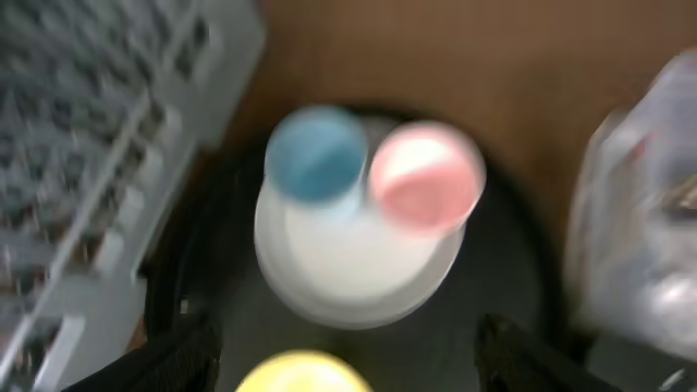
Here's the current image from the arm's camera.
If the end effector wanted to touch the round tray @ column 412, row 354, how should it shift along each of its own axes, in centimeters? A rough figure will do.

right by 6, down by 17, forward by 14

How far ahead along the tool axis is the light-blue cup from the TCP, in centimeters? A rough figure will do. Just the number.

21

